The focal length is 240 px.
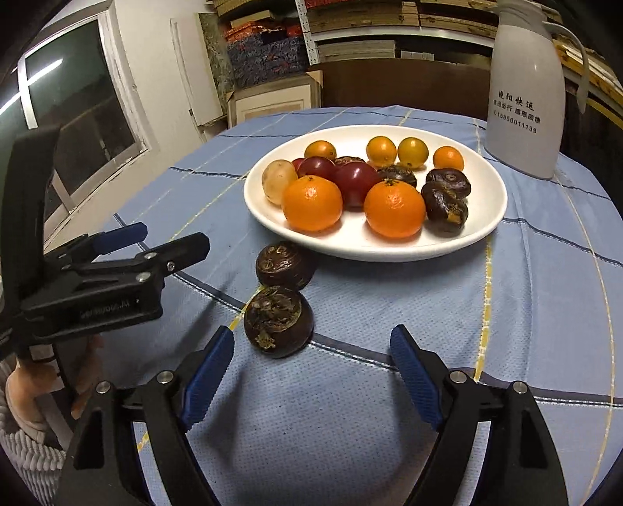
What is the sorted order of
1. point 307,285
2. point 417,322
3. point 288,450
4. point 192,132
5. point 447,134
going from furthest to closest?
point 192,132 → point 447,134 → point 307,285 → point 417,322 → point 288,450

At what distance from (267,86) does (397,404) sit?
1.468 m

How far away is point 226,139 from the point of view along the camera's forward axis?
0.501 metres

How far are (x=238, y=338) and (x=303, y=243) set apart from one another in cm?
7.6

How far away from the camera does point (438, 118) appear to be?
1.309 feet

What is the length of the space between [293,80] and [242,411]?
53.32 inches

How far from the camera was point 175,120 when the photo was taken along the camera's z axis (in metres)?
1.019

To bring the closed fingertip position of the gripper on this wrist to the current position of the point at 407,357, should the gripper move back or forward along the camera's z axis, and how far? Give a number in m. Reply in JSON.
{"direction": "back", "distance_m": 0.037}

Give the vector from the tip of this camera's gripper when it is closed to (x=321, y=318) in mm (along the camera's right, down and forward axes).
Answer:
(4, -3, 21)

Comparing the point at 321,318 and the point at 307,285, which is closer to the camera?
the point at 321,318

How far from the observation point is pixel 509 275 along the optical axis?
139 mm

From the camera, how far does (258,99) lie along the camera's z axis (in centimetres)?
111.0

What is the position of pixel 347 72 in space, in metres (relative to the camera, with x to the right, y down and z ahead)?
(0.161, -0.922, 0.861)

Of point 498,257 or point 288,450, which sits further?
point 498,257

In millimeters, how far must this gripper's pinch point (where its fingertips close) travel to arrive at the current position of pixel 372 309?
42

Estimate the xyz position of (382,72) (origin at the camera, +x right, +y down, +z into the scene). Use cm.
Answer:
(31.7, -87.6, 79.5)

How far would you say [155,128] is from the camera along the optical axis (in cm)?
94.7

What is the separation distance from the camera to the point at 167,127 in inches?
39.50

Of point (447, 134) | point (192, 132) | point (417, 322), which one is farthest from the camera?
point (192, 132)

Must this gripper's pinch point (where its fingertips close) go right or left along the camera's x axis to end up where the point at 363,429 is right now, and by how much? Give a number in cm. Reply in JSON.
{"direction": "right", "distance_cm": 2.4}

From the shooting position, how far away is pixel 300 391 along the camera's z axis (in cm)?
12.0

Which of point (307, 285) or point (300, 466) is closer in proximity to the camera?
point (300, 466)

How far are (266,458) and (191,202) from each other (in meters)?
0.322

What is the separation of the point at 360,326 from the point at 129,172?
4.580 ft

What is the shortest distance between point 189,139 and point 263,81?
0.580m

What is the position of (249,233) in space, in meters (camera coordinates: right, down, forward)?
(-0.062, -0.030, 0.223)

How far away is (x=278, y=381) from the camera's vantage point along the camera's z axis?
12.7 centimetres
